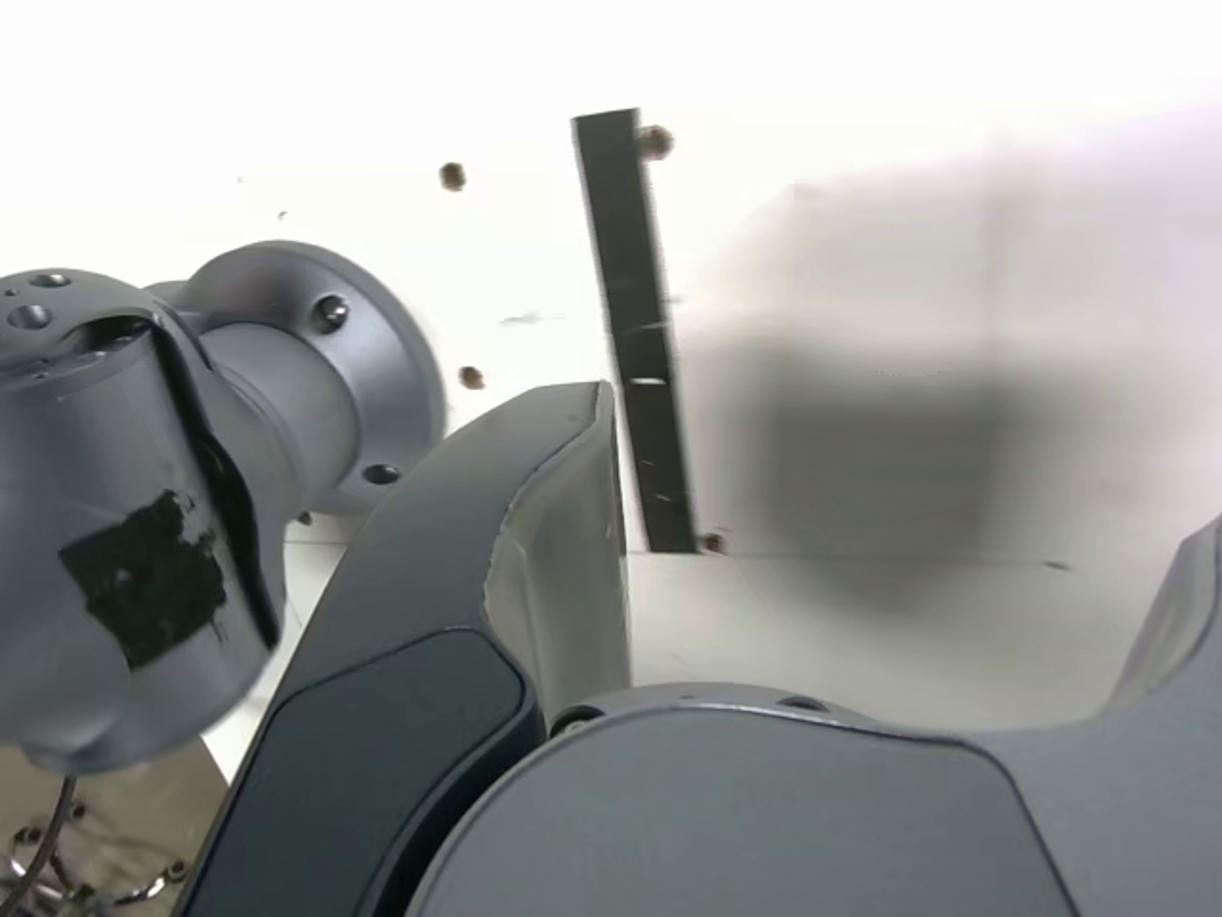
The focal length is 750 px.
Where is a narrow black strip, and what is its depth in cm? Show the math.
Position in the image: (638, 344)
Opposite edges: (604, 114), (667, 553)
Apparent size = sqrt((667 - 604)^2 + (553 - 114)^2) = 443 px
Actual size ≈ 14.8 cm
Distance from the camera = focal length * actual size / apparent size = 750 * 14.8 / 443 = 25.1 cm
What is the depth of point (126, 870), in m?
2.219
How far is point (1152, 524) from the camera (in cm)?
22.4
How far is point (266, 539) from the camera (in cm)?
21.3
